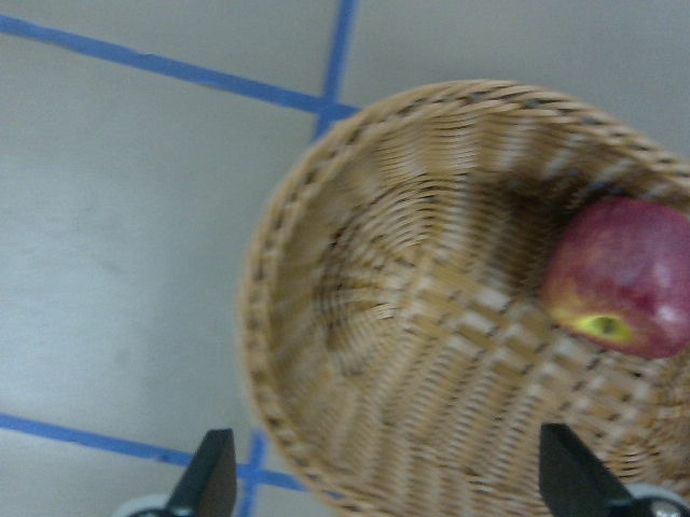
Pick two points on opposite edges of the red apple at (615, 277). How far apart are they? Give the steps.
Actual span ≈ 8.1 cm
Edges: (615, 197), (615, 349)
Apparent span = 349 - 197 = 152 px
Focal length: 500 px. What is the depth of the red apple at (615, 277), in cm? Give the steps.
Depth = focal length · actual span / apparent span = 500 · 8.1 / 152 = 26.6 cm
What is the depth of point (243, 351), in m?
0.250
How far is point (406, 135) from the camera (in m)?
0.254
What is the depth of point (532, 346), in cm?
30.9
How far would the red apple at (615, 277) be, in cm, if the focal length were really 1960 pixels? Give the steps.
Depth = focal length · actual span / apparent span = 1960 · 8.1 / 152 = 104.4 cm
